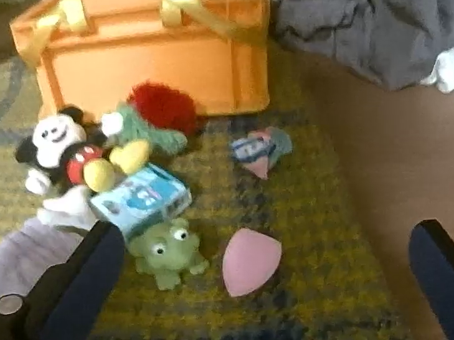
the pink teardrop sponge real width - 4 centimeters
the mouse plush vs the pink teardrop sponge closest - the pink teardrop sponge
